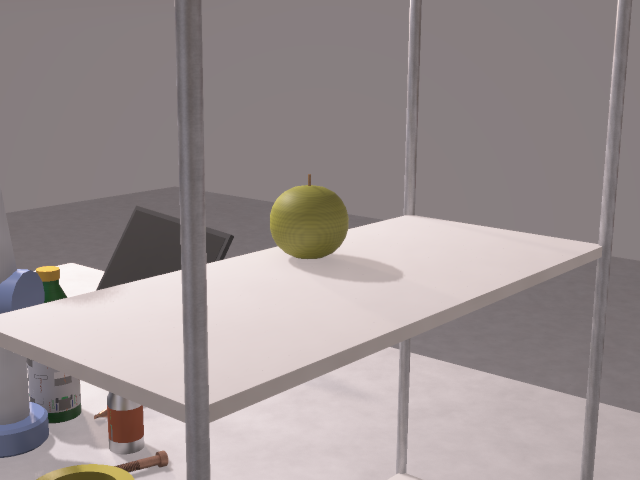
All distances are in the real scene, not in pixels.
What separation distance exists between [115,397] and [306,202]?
47.4 cm

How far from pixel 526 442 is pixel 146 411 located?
1.665ft

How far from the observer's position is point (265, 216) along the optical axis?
6213 mm

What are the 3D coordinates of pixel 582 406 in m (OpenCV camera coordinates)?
(0.368, 0.233, 1.261)

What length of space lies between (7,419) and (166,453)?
205 millimetres

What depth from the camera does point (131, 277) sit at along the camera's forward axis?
1631mm

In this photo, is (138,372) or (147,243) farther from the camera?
(147,243)

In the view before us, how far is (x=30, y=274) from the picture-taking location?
1088 millimetres

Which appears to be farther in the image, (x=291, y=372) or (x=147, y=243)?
(x=147, y=243)

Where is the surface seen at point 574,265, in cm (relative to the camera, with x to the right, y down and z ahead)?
(22.4, 2.2, 79.2)

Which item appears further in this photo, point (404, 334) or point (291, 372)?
point (404, 334)

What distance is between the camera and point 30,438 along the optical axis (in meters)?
1.10

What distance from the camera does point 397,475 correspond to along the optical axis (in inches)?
40.73

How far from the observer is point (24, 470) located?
3.477ft

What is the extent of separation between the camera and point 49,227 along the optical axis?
18.994ft

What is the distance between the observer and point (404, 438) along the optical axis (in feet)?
3.38

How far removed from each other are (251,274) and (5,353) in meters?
0.50
